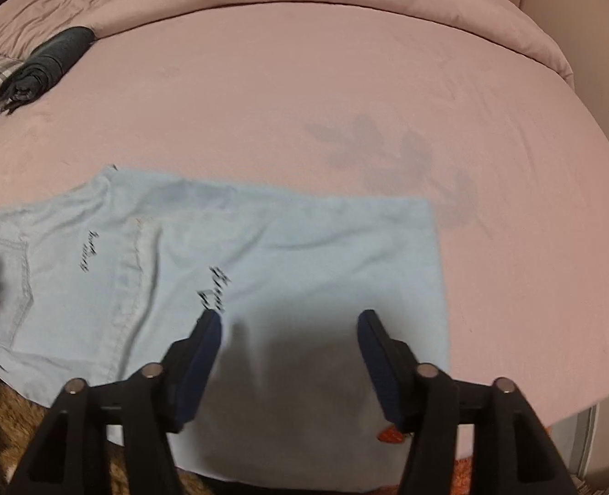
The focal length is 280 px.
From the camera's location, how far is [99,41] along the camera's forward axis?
16.34 inches

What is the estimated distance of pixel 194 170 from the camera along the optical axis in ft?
0.71

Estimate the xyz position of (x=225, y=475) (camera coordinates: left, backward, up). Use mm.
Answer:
(45, -120, -134)

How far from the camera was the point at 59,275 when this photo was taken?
0.16m

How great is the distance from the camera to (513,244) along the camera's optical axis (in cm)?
18.2

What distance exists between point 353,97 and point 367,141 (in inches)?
2.75

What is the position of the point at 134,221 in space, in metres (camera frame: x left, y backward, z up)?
(0.128, -0.186, 0.020)

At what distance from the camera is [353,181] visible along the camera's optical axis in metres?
0.20

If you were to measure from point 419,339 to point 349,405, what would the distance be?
5.6cm

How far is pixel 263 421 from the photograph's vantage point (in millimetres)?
135

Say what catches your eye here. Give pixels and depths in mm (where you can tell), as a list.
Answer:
- folded dark garment [48, 63]
- pants [209, 293]: 165 mm
- bed [337, 82]: 270 mm

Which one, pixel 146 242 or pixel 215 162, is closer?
pixel 146 242

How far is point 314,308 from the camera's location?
0.530ft

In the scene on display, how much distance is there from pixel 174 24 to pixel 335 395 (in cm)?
65.3

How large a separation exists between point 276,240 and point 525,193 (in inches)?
9.34

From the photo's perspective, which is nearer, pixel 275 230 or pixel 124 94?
pixel 275 230

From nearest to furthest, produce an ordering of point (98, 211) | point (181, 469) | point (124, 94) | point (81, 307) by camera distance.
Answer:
1. point (181, 469)
2. point (81, 307)
3. point (98, 211)
4. point (124, 94)

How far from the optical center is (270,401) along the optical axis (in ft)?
0.46
